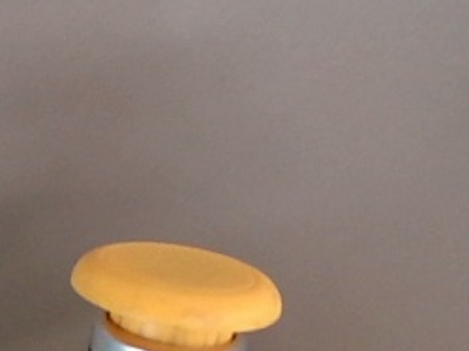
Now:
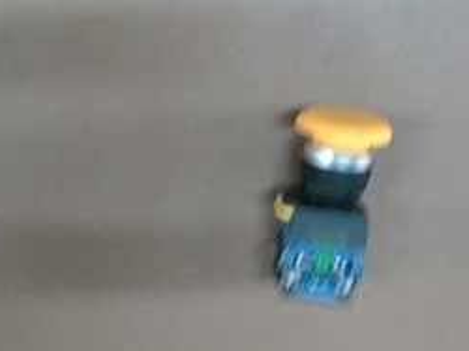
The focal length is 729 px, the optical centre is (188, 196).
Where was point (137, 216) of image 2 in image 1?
out of view
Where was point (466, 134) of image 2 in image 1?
out of view
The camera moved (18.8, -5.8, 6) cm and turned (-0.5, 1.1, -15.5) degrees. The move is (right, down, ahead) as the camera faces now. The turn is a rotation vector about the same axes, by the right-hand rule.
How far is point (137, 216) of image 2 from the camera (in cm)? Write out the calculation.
In image 1: out of view, so can't triangulate
Estimated depth ~ 33.0 cm
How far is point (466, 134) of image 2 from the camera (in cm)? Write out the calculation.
In image 1: out of view, so can't triangulate
Estimated depth ~ 31.6 cm
